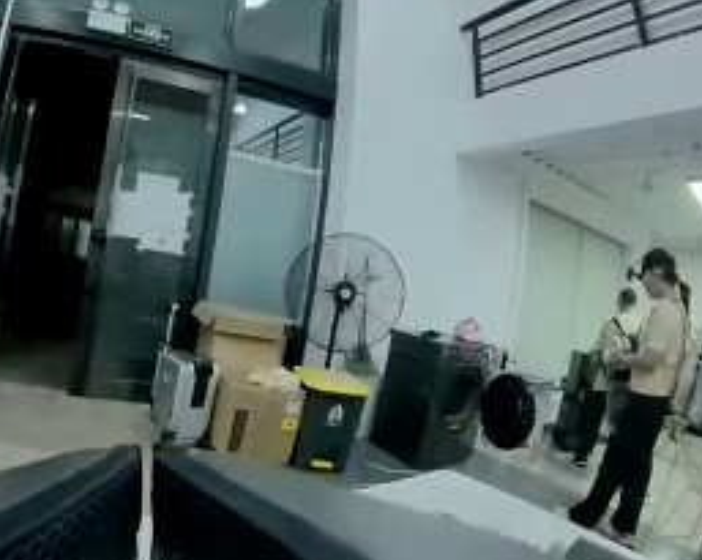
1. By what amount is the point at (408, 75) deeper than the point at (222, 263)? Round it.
~0.5 m
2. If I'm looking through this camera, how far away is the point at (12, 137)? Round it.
~2.1 m
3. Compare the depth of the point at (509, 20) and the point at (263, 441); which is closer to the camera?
The point at (263, 441)
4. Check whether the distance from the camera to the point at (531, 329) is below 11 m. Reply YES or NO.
YES
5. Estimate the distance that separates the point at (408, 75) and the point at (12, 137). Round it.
~3.2 m
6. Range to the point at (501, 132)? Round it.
~3.5 m
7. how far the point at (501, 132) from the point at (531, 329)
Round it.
~2.3 m
